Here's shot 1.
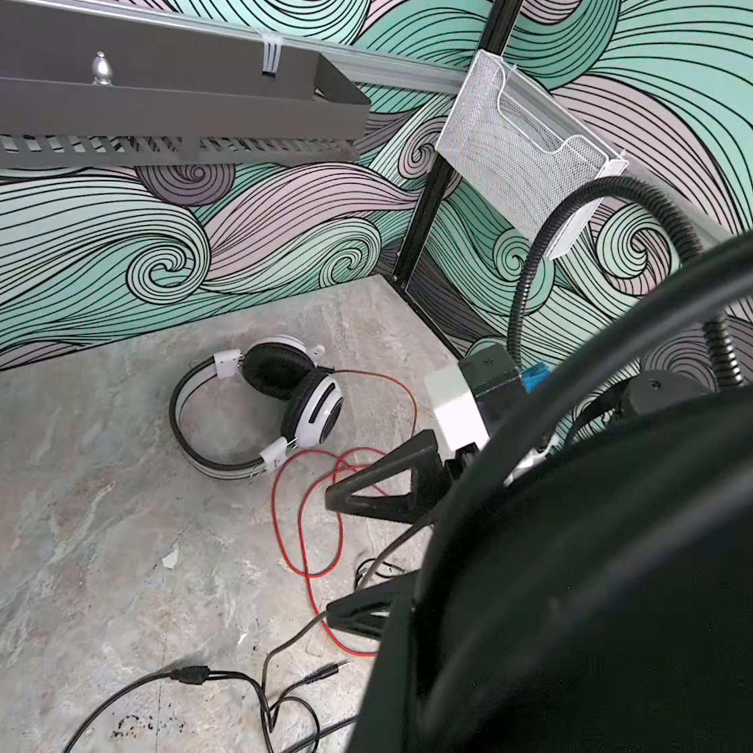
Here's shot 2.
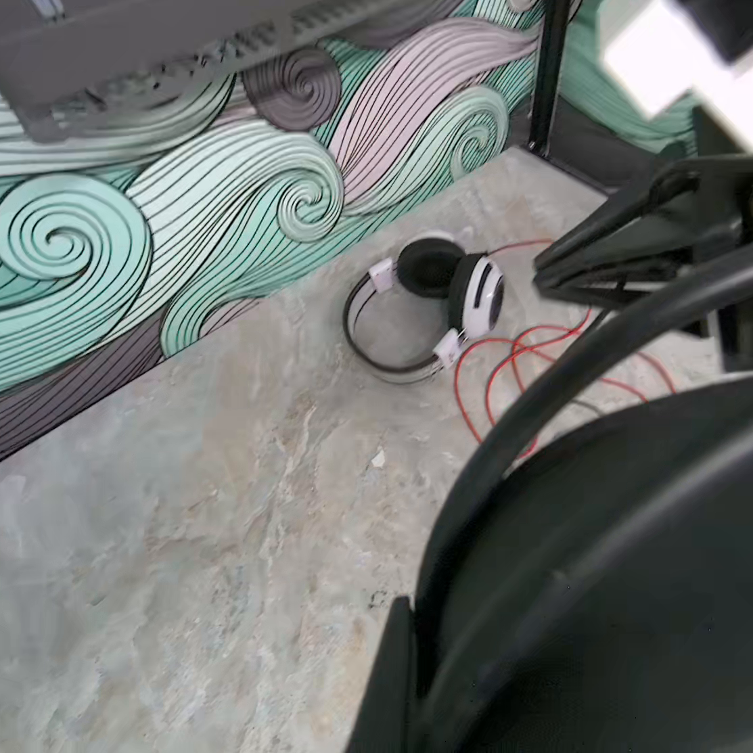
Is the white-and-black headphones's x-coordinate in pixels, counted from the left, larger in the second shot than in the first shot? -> yes
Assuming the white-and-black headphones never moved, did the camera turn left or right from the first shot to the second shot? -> left
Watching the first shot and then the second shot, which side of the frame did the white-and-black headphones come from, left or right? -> left
